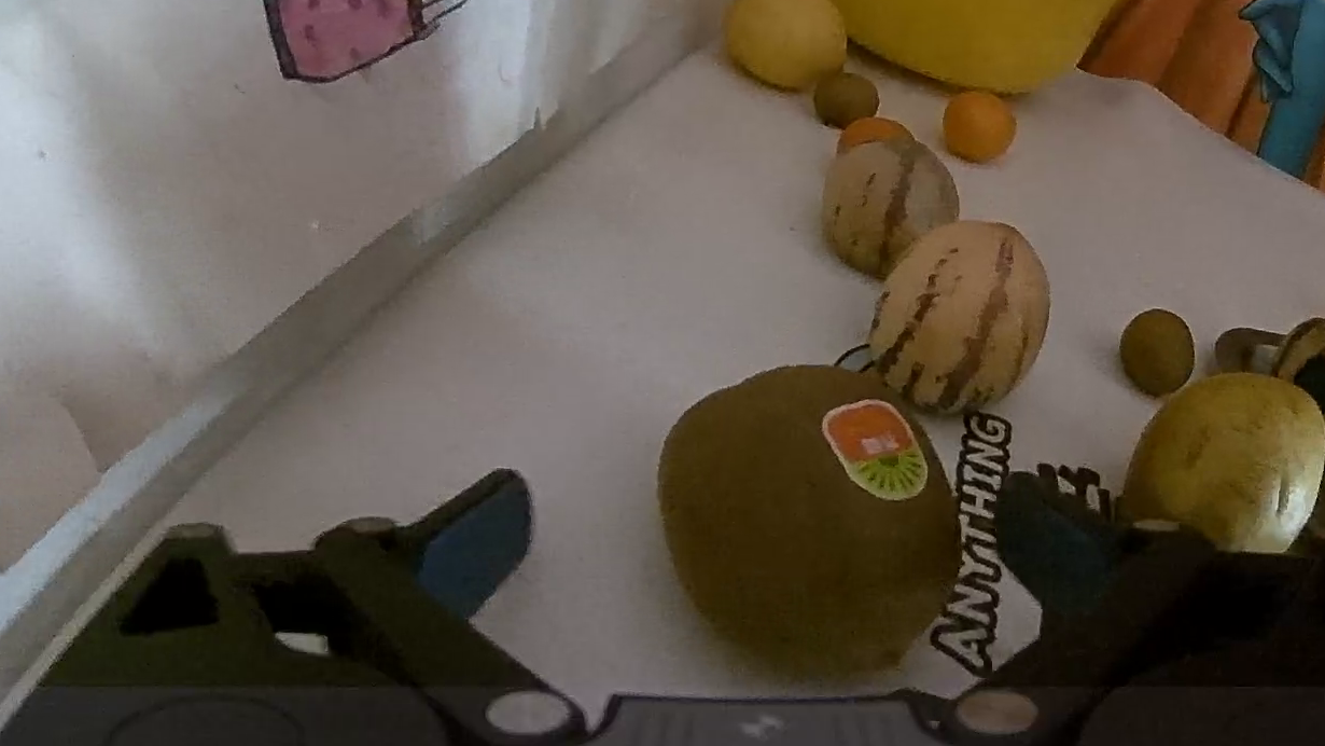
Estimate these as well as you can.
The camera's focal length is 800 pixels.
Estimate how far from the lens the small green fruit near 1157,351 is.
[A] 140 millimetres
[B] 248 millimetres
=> B
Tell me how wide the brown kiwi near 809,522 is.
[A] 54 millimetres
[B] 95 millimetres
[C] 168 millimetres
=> A
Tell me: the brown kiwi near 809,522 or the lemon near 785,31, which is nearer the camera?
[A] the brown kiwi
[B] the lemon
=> A
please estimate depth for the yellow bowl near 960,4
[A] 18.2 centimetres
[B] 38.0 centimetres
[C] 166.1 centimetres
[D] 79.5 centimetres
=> B
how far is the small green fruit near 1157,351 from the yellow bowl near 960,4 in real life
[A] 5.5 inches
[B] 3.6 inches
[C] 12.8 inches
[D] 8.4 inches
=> D
